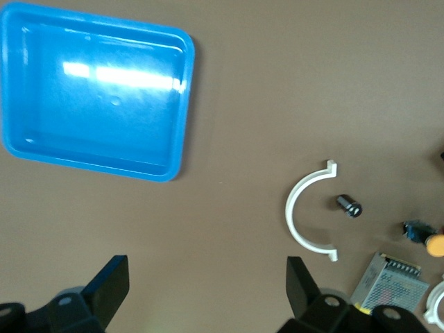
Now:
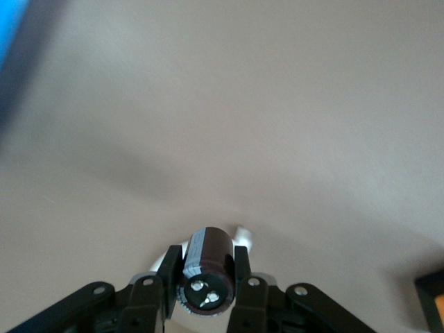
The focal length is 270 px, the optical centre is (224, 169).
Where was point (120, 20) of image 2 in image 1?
[231, 79]
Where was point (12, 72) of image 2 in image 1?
[187, 125]
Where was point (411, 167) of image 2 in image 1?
[413, 92]
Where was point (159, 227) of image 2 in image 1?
[284, 177]
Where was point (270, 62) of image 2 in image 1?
[315, 68]
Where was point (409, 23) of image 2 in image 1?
[384, 17]
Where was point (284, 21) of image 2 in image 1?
[315, 44]
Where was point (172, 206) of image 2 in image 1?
[287, 163]
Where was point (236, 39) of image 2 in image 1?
[293, 64]
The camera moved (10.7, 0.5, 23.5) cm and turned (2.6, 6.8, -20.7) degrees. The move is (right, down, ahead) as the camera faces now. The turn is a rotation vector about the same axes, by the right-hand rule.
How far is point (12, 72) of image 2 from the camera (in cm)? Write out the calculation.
Match in image 1: (187, 125)
Lens distortion: small
Without the rotation = (187, 125) rotated by (-2.6, -6.8, 20.7) degrees = (171, 120)
Disparity in x = 171 - 12 = 159 px
Pixels from centre = 171 - 224 = -53 px
Depth = (focal length * move right - pixels from centre * move ahead) / disparity = (270 * 10.7 - (-53) * 23.5) / 159 = (2889 - (-1245.5)) / 159 = 4134.5 / 159 = 26.0 cm
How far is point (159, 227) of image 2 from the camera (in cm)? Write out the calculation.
Match in image 1: (284, 177)
Lens distortion: small
Without the rotation = (284, 177) rotated by (-2.6, -6.8, 20.7) degrees = (243, 204)
Disparity in x = 243 - 159 = 84 px
Pixels from centre = 243 - 224 = 19 px
Depth = (focal length * move right - pixels from centre * move ahead) / disparity = (270 * 10.7 - 19 * 23.5) / 84 = (2889 - 446.5) / 84 = 2442.5 / 84 = 29.1 cm
